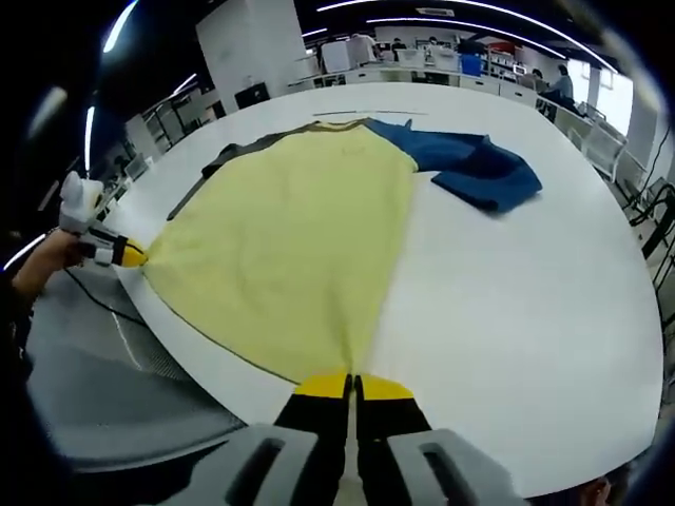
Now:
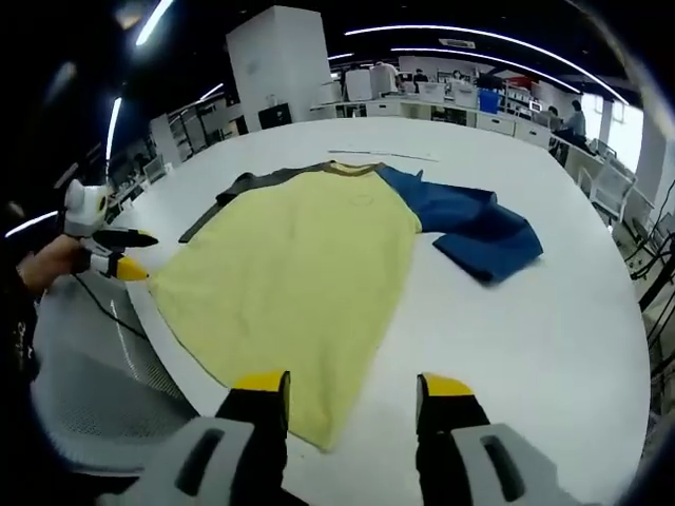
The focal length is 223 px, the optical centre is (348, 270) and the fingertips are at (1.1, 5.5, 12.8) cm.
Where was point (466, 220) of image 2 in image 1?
[462, 159]
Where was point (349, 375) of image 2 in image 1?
[364, 313]
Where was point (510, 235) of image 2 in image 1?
[508, 172]
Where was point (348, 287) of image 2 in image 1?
[349, 227]
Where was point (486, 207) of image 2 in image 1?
[480, 147]
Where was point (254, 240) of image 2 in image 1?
[245, 200]
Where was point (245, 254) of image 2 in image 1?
[236, 215]
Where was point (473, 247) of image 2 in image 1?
[473, 182]
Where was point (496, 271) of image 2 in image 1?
[499, 201]
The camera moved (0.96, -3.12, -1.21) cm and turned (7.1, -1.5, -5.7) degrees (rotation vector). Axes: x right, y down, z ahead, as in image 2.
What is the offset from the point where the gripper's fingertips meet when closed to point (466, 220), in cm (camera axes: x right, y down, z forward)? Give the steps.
Same point in image 1: (462, 159)
Lens distortion: too large to triangulate
Estimated depth ≈ 25.2 cm
Right of the camera ≈ 15.2 cm
Down from the camera ≈ -6.4 cm
From the fingertips = (right, down, depth) - fingertips = (15.2, -6.4, 25.2) - (1.1, 5.5, 12.8) = (14.1, -11.9, 12.4) cm
Between the fingers? no
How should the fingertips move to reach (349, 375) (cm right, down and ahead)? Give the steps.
Same point in image 1: (364, 313)
Lens distortion: too large to triangulate
Estimated depth ≈ 15.4 cm
Right of the camera ≈ 0.1 cm
Down from the camera ≈ 7.9 cm
From the fingertips = (right, down, depth) - fingertips = (0.1, 7.9, 15.4) - (1.1, 5.5, 12.8) = (-1.0, 2.4, 2.6) cm
Between the fingers? no
